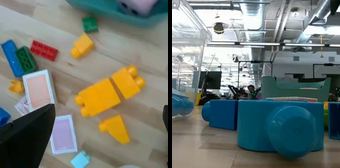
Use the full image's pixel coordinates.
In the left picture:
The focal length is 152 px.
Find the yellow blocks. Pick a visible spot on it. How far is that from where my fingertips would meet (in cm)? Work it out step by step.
Where the fingertips would meet: at (110, 110), depth ≈ 10.9 cm
Yellow blocks: at (107, 95), depth ≈ 34.3 cm
Forward = object depth - fingertip depth = 34.3 - 10.9 = 23.4 cm
Right of the fingertips ≈ 1.6 cm
Down from the fingertips ≈ 0.7 cm
Total distance = √(forward² + right² + down²) = √(23.4² + 1.6² + 0.7²) = 23.5 cm
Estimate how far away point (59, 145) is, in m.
0.372
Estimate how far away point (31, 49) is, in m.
0.383
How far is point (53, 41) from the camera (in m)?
0.392
